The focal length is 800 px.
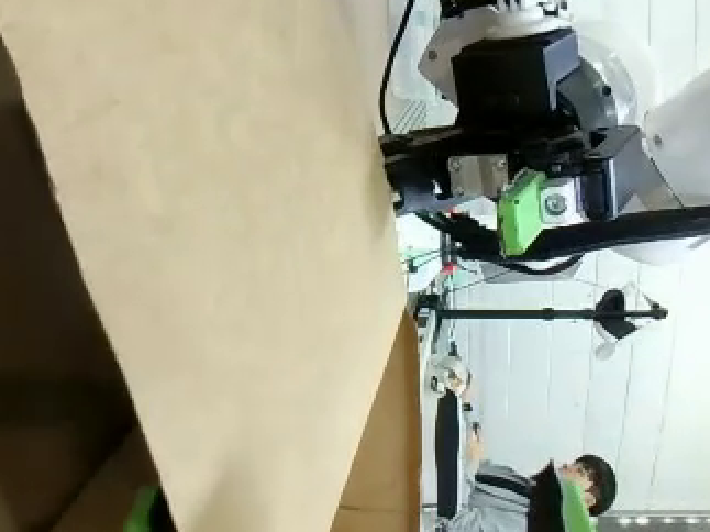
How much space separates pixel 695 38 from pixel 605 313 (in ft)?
4.60

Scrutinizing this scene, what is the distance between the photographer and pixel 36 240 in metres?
0.22

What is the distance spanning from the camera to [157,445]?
0.409 feet

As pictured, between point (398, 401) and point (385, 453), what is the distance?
0.098 feet

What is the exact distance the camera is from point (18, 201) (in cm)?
21.4

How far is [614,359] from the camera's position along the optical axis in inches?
135.65

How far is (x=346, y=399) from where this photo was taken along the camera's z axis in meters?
0.25

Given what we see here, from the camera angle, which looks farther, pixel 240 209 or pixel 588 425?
pixel 588 425

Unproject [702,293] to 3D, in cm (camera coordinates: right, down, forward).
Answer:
(150.5, 11.7, 322.9)

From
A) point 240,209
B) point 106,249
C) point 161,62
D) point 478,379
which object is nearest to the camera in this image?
point 106,249

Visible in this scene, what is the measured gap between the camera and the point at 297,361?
206mm

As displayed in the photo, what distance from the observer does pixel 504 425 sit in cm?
369.4

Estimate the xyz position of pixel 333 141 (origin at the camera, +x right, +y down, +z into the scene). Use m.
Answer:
(-0.007, -0.043, 0.275)

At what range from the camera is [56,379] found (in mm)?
235

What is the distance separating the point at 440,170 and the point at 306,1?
0.14 m

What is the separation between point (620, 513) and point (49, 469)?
4065 mm

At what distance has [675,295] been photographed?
3258mm

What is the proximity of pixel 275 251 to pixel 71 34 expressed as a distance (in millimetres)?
93

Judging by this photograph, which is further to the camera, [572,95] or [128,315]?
[572,95]

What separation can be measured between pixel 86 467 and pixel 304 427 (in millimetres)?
96

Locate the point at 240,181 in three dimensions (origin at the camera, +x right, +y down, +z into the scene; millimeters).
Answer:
(-26, -19, 181)

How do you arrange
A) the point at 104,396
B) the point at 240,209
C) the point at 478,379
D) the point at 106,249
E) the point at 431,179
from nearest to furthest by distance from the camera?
the point at 106,249, the point at 240,209, the point at 104,396, the point at 431,179, the point at 478,379

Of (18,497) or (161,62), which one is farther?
(18,497)
